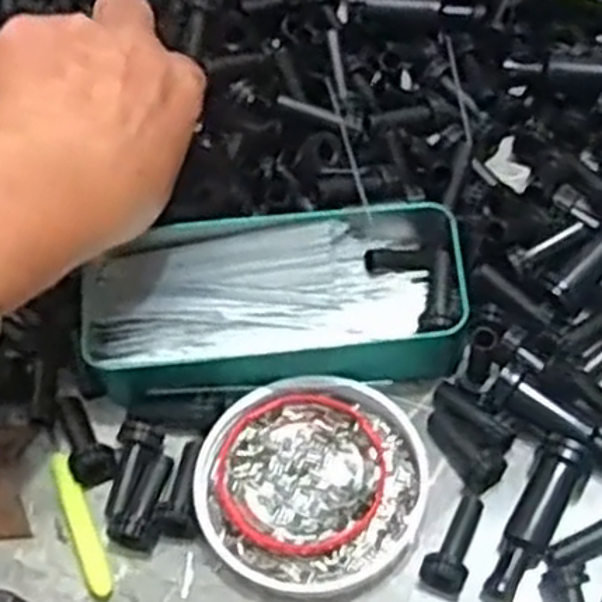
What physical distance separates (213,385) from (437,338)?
0.09 m

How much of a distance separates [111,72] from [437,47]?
6.96 inches

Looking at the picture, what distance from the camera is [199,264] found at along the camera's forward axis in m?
0.43

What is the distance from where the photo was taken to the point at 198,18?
482 millimetres

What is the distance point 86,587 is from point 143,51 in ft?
0.68

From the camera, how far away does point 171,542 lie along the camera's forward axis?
1.262ft

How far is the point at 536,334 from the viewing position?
40.5 cm

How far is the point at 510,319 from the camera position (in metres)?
0.41

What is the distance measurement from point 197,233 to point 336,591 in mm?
159

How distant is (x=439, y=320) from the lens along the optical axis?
0.39 metres

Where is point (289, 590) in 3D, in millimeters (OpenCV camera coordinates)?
(-5, 111, 365)

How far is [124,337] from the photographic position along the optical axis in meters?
0.41

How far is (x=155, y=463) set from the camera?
1.300 feet

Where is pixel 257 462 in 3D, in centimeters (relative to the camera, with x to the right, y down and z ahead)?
(-1.7, 6.5, 39.2)

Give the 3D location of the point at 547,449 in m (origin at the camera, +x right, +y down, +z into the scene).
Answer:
(0.098, 0.059, 0.371)

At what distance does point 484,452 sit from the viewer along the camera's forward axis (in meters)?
0.38

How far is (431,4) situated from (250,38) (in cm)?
8.9

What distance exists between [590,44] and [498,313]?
17.5 cm
